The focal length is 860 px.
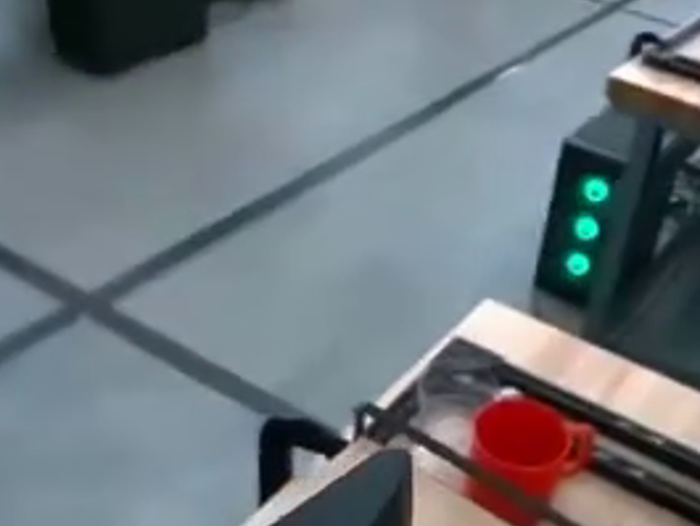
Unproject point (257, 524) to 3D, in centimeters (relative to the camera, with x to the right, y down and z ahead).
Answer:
(-6.1, 17.6, 58.1)

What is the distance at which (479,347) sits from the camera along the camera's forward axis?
90.9cm

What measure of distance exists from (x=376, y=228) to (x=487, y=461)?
1.971 metres

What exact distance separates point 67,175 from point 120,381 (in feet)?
3.072

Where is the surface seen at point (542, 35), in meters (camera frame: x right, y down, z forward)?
(0.931, -1.088, 4.117)

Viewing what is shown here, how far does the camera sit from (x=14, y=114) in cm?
306.4

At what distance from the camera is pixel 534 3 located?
4.461 metres

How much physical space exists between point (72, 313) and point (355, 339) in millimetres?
698

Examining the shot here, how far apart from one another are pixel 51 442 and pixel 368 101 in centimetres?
188.3

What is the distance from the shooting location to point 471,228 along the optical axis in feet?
8.675

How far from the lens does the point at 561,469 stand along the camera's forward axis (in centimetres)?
69.2

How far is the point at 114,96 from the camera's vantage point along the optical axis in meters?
3.236

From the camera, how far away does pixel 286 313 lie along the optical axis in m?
2.273

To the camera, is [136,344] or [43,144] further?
[43,144]

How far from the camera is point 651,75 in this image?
174.4 centimetres

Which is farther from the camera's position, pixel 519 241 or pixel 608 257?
pixel 519 241

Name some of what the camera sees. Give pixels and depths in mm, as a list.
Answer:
- red mug (521,450): 726 mm
